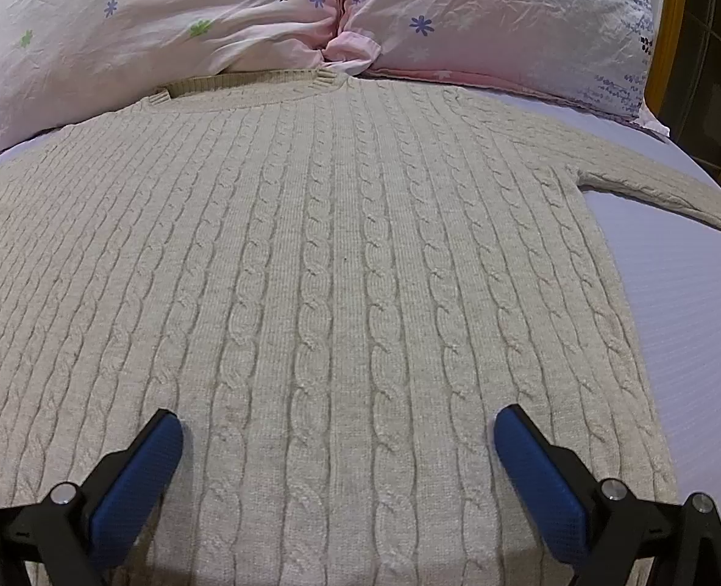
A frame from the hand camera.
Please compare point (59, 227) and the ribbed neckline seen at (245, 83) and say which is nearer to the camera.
Point (59, 227).
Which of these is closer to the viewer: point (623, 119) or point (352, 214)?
Point (352, 214).
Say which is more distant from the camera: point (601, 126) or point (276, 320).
Point (601, 126).
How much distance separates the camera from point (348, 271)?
163mm.
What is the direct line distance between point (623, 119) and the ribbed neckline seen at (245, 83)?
448mm.
